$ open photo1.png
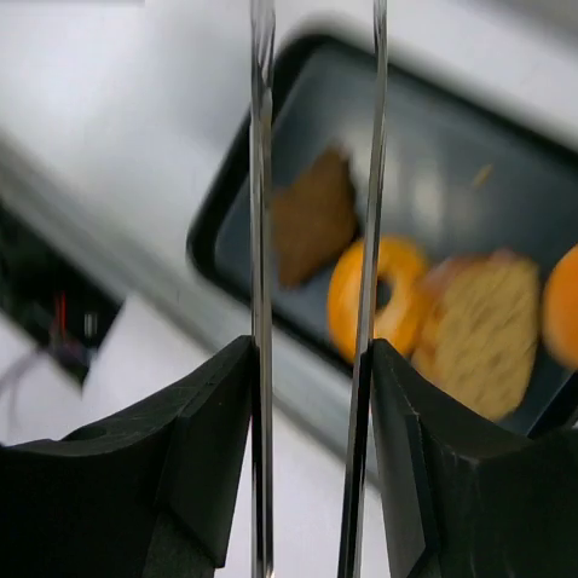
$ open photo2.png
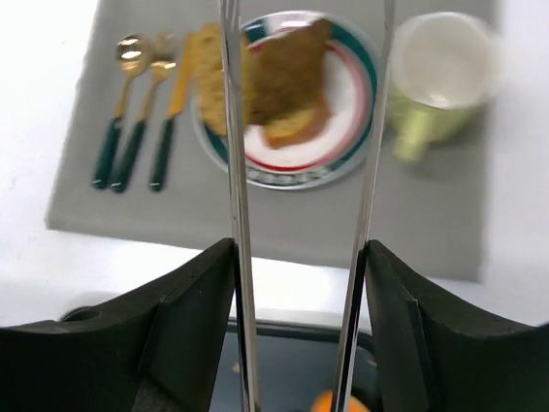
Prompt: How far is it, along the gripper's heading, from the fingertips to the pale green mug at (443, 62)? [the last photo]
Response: about 22 centimeters

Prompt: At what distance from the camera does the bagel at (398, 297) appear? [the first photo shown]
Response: about 35 centimeters

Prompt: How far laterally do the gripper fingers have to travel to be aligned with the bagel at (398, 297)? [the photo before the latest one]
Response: 6 centimeters to the right

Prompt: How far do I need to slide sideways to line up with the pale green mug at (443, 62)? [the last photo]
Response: 12 centimeters to the right

